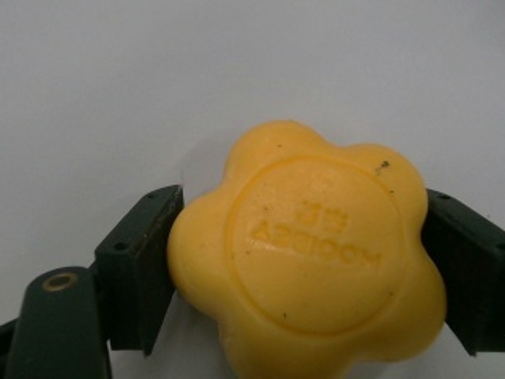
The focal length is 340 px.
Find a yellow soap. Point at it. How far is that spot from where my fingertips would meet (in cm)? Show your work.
Where the fingertips would meet: pixel (286, 212), depth ~ 11.4 cm
Yellow soap: pixel (300, 264), depth ~ 6.7 cm
Forward = object depth - fingertip depth = 6.7 - 11.4 = -4.7 cm
Right of the fingertips ~ -0.1 cm
Down from the fingertips ~ 0.7 cm
Straight-line distance = sqrt(forward**2 + right**2 + down**2) = sqrt((-4.7)**2 + (-0.1)**2 + 0.7**2) = 4.8 cm
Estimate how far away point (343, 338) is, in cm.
7.0
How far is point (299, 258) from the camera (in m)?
0.067
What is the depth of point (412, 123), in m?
0.121
